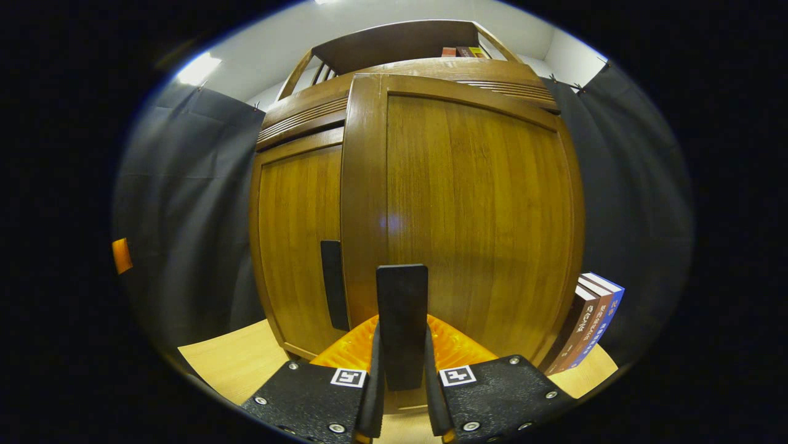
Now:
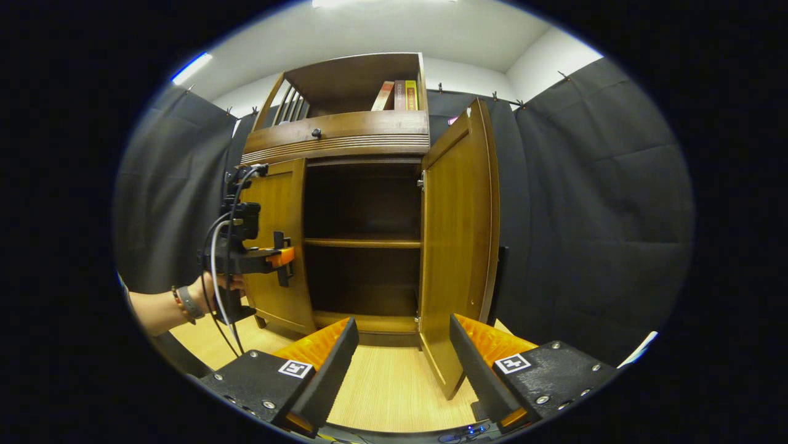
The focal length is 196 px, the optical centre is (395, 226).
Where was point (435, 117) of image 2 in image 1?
hidden
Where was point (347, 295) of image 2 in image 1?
hidden
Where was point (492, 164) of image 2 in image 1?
moved
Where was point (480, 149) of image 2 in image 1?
moved
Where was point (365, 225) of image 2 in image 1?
hidden
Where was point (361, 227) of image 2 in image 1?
hidden
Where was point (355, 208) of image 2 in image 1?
hidden
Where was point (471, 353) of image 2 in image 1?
on the gripper
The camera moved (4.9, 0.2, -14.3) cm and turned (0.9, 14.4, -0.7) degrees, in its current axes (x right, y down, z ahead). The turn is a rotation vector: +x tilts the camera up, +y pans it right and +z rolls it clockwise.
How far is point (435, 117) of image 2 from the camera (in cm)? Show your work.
In image 1: hidden, so can't triangulate
Depth by eye ≈ 85.6 cm
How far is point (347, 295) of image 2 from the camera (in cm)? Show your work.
In image 1: hidden, so can't triangulate
Depth by eye ≈ 75.5 cm
